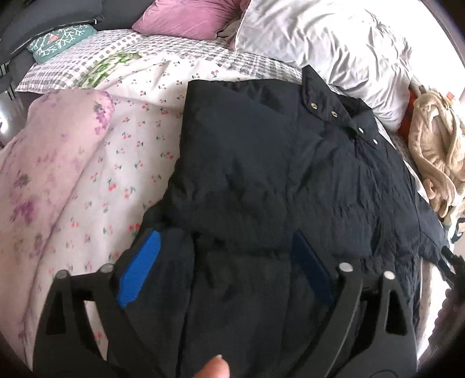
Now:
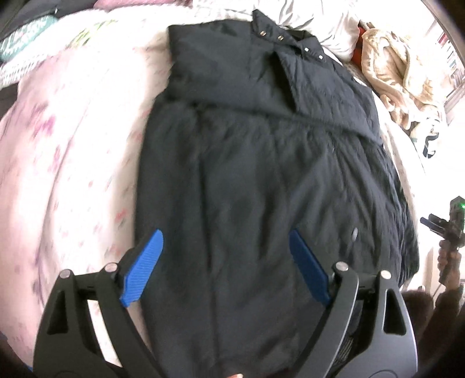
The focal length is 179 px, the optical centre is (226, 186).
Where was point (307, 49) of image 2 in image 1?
[361, 131]
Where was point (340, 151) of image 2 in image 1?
hidden
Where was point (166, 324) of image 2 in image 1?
out of view
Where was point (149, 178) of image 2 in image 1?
hidden
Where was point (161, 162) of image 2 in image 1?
hidden
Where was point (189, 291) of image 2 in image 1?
out of view
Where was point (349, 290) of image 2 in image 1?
on the gripper
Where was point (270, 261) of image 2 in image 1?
out of view
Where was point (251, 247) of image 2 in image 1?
out of view
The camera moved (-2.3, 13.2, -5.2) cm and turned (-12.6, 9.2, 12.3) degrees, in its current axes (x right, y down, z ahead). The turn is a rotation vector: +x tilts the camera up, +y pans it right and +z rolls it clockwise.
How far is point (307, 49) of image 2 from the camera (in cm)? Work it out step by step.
Match in image 1: (361, 131)
Lens distortion: too large to triangulate
Depth ≈ 32.3 cm
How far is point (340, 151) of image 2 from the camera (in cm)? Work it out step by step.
Match in image 1: hidden, so can't triangulate
Depth ≈ 28.9 cm
